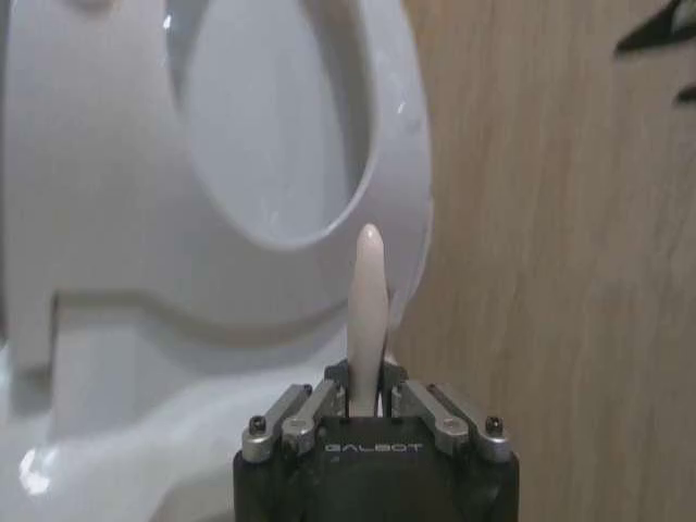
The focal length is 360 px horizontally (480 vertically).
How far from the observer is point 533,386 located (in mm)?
634

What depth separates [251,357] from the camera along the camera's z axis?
0.345 metres

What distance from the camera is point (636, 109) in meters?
0.522

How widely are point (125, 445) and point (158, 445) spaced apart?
0.022 meters

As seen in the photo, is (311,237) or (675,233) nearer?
(311,237)

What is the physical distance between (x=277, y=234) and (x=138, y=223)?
15.4cm

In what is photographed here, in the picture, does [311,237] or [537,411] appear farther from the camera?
[537,411]

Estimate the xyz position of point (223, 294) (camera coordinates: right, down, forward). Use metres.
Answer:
(-0.103, 0.019, 0.290)

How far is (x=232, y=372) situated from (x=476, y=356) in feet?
1.800

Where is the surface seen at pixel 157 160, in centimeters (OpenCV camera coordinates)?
(-12.7, -5.1, 23.3)

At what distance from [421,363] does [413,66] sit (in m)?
0.573

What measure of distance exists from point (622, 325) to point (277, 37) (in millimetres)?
577

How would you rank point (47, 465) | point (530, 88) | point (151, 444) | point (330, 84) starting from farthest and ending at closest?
point (530, 88)
point (330, 84)
point (151, 444)
point (47, 465)

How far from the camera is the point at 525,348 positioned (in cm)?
64.7

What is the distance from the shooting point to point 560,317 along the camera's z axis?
1.966 ft

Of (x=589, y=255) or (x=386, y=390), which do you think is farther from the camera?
(x=589, y=255)

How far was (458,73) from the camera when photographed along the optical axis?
2.567 feet

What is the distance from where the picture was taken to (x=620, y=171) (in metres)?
0.536

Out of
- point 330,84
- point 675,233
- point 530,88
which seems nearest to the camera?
point 330,84

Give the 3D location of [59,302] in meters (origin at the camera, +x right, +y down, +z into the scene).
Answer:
(-0.188, 0.020, 0.228)

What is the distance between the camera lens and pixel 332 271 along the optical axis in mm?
354

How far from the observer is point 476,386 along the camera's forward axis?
72.5cm

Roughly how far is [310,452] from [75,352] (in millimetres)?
214
